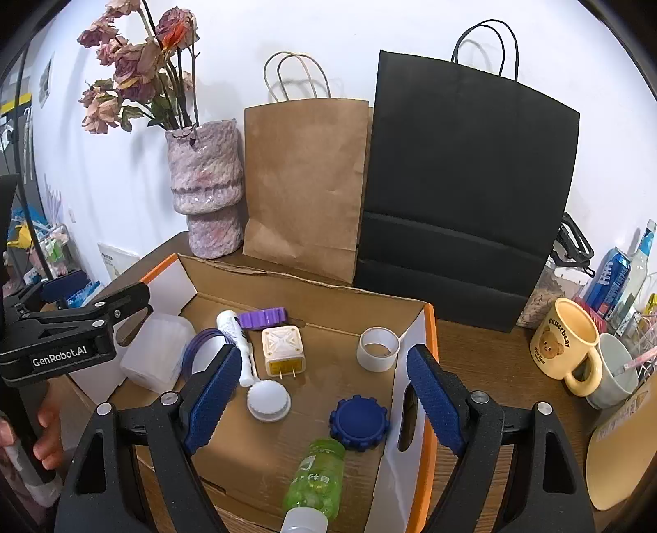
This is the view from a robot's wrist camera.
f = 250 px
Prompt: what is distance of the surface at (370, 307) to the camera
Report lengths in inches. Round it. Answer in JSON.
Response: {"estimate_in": 10}

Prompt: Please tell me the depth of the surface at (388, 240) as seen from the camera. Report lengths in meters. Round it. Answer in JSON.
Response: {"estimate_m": 0.30}

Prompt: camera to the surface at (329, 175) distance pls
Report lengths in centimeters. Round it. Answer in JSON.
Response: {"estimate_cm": 32}

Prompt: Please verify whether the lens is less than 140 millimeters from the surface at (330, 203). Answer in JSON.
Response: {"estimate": false}

